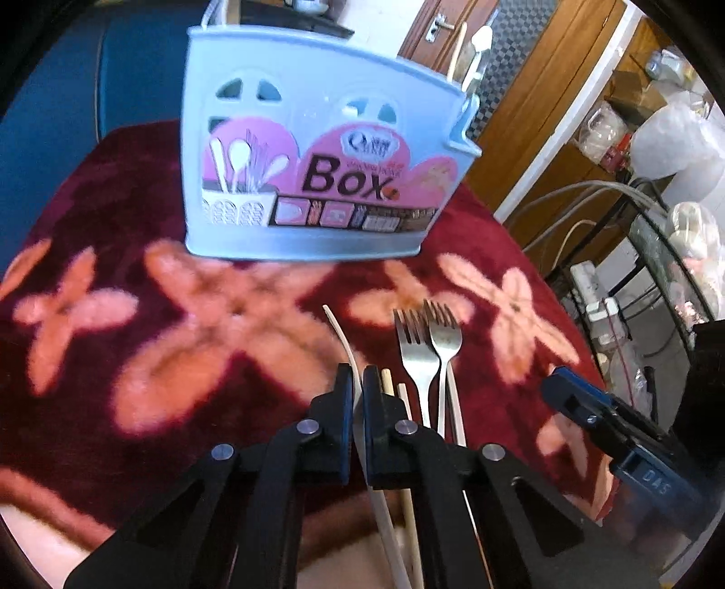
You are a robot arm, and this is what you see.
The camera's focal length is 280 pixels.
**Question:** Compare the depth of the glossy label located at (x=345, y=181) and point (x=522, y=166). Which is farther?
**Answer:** point (x=522, y=166)

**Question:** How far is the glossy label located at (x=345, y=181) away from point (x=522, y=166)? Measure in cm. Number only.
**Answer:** 152.6

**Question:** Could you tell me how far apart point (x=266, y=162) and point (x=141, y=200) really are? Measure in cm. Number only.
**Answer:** 14.1

